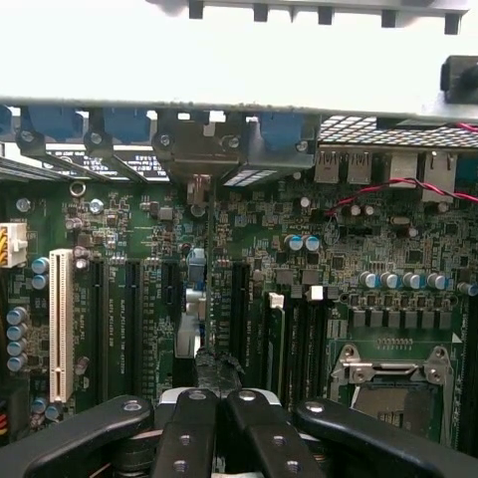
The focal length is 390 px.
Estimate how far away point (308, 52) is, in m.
0.076
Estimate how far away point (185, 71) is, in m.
0.076
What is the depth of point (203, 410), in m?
0.096
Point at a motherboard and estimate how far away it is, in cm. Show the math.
Location: (322, 298)
Endpoints: (9, 288), (468, 309)
Apparent size = sqrt((468 - 9)^2 + (309 - 288)^2) = 459 px
Real size: about 27.5 cm
Depth = focal length * real size / apparent size = 390 * 27.5 / 459 = 23.4 cm
